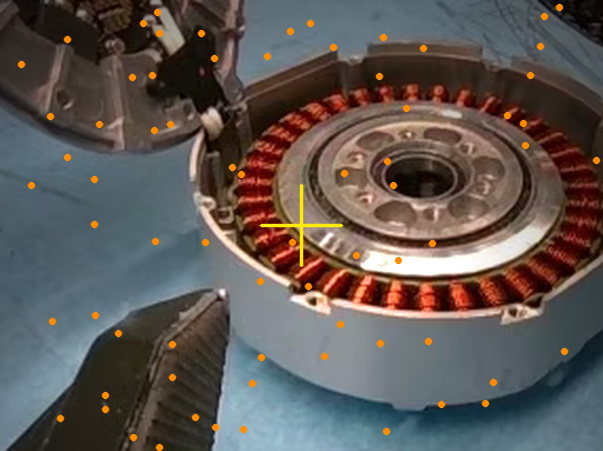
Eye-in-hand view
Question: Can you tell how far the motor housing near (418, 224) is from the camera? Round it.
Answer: Depth: 6 in.

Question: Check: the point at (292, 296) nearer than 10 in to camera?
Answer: yes

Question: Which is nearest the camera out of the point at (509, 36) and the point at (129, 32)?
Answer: The point at (129, 32) is closest.

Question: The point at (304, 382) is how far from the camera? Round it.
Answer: 7 in, roughly.

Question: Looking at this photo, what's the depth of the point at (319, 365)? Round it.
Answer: About 6 in.

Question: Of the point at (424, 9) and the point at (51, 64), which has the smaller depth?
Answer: The nearer one is the point at (51, 64).

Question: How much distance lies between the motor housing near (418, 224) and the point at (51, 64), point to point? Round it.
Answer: Estimated: 3 in.

